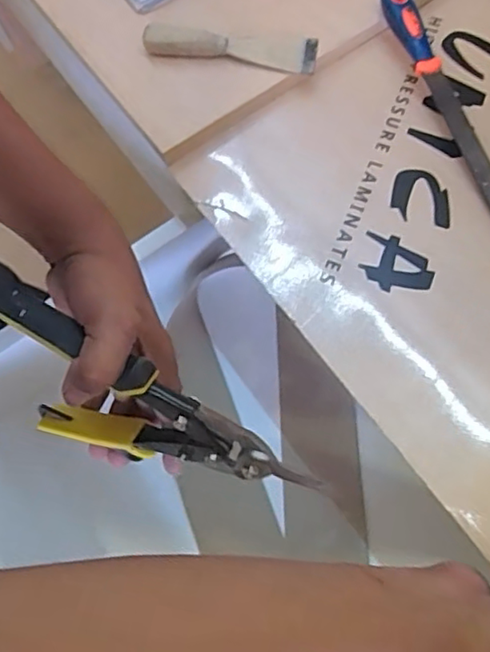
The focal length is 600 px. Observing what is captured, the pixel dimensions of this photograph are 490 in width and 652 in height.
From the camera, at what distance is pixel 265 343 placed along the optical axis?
24.65 inches

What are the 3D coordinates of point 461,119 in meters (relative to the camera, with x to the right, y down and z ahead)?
(0.205, -0.195, 0.529)

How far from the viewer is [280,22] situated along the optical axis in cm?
56.6

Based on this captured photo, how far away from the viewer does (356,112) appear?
547mm

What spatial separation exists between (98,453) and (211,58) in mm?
374

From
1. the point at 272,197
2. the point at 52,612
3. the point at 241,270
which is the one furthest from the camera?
the point at 241,270

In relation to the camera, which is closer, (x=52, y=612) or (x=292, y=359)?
(x=52, y=612)

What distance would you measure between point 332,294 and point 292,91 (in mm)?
211

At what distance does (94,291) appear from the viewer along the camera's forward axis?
37.3cm

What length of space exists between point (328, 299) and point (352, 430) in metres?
0.169

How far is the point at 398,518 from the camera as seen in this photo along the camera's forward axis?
0.564 meters

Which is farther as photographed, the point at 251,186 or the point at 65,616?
the point at 251,186

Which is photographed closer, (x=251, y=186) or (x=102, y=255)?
(x=102, y=255)

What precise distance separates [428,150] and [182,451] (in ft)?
1.118

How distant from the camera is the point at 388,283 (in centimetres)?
49.1

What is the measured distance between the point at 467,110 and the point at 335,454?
0.359 meters

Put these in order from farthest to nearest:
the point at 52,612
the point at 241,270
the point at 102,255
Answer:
the point at 241,270 → the point at 102,255 → the point at 52,612

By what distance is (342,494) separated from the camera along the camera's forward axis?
59.0cm

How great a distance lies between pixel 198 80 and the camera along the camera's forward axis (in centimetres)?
56.5

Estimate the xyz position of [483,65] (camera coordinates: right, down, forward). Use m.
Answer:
(0.243, -0.265, 0.559)

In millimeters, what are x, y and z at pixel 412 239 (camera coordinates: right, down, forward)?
(146, -75, 500)

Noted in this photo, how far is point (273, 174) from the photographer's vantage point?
1.752 ft

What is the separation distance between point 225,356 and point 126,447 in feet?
0.717
